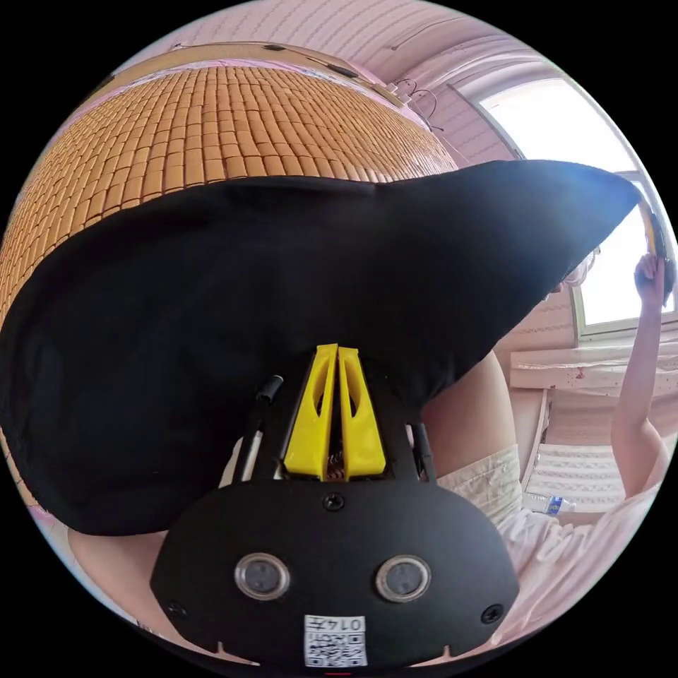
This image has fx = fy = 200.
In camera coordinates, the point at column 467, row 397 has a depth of 27.1cm.
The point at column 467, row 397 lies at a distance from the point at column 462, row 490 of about 14.2cm.
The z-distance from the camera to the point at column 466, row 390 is 27.9cm.
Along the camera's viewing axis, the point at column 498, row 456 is 20.0cm out.
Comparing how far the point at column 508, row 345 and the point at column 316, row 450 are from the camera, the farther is the point at column 508, row 345.
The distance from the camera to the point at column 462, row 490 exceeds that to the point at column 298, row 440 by 11.6cm.
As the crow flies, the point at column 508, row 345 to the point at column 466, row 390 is 139.6cm.
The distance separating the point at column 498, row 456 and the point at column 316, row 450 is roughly 29.5cm.
